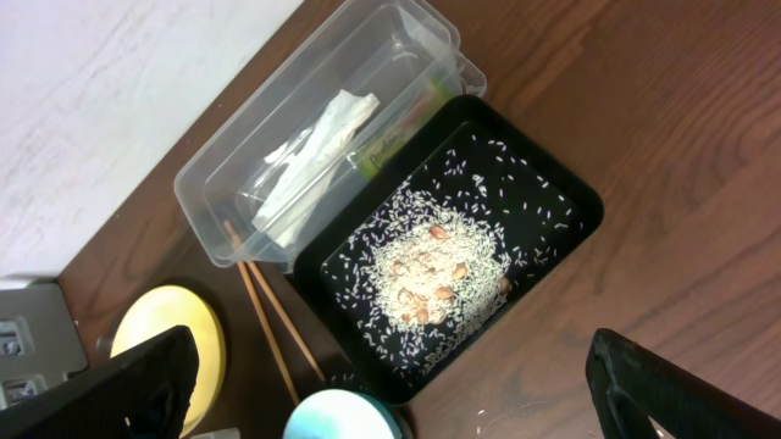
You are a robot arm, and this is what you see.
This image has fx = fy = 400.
From the middle of the image, which direction, left or right, should a sideways sweep go so that it reaches the border having never met the black tray located at x=546, y=207?
Answer: left
If the yellow plate located at x=169, y=306 were pushed directly away from the centre of the photo, which way would it move in the image, right or left?
Answer: left
